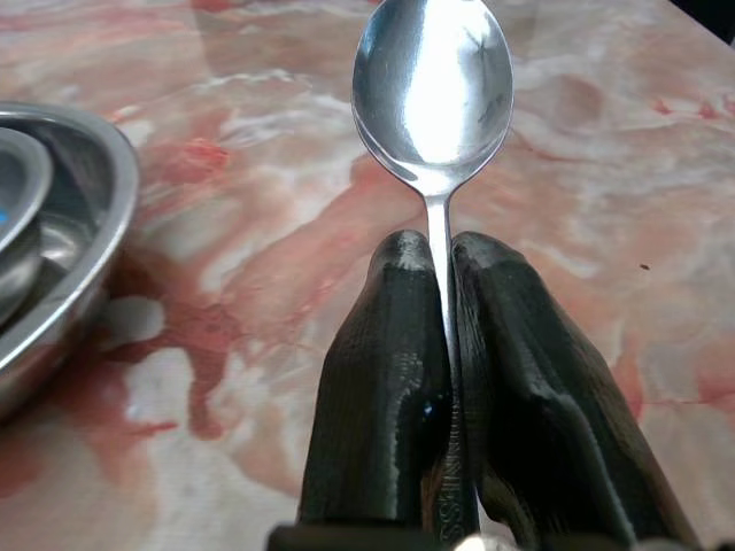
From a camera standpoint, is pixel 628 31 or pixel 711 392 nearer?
pixel 711 392

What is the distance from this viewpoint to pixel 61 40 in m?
0.330

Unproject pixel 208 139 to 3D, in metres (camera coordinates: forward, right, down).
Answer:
(0.237, -0.081, -0.067)

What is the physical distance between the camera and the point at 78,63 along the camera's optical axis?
30.3cm

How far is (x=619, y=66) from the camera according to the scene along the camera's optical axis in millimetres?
279

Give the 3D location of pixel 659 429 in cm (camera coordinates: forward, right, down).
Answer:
(12.8, 8.0, 4.4)

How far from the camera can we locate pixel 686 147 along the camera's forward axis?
0.220m

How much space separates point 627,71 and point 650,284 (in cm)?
17.2

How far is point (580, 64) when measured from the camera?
0.281m

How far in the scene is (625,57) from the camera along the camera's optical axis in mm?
286

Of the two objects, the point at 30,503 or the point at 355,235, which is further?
the point at 355,235

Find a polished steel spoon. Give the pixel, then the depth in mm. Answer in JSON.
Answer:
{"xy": [433, 86], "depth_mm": 112}

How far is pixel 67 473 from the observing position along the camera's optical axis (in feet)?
0.415

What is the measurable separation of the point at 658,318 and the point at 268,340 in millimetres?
129

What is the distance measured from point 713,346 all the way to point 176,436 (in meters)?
0.165

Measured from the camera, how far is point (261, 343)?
152 millimetres

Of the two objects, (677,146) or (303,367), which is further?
(677,146)

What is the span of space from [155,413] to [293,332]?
4.7cm
